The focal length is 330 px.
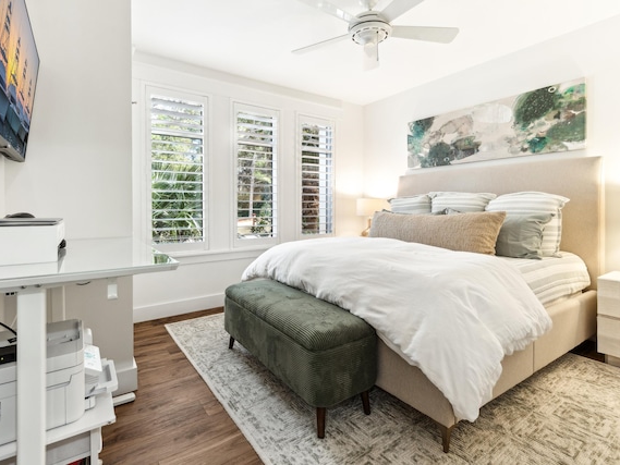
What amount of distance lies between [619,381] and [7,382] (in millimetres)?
2999

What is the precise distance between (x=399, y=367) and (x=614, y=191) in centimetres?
239

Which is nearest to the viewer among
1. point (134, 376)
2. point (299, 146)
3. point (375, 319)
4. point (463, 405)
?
point (463, 405)

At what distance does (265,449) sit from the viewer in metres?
1.47

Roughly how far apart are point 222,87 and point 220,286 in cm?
213

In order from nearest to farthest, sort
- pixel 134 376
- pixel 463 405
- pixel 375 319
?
pixel 463 405, pixel 375 319, pixel 134 376

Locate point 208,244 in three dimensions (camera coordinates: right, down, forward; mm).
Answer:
(-1068, 127, 3469)

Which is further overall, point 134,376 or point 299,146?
point 299,146

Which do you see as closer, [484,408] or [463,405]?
[463,405]

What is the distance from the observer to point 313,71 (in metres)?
3.51

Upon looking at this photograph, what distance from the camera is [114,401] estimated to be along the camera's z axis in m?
1.80

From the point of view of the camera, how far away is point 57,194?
1.73 m

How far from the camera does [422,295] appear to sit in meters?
1.49

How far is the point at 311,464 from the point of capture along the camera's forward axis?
1.39 meters

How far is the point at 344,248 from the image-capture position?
2212 mm

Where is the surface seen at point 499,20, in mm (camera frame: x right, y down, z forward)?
(1461, -1637, 2549)

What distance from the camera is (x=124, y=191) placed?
1.91 meters

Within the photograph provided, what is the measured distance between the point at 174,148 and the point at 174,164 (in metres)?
0.16

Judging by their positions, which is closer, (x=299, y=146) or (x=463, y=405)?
(x=463, y=405)

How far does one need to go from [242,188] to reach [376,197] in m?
1.91

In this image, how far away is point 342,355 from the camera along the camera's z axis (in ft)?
5.05

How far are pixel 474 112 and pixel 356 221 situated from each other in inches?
79.7

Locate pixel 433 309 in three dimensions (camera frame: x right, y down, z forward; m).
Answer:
(0.53, 0.33, 1.43)
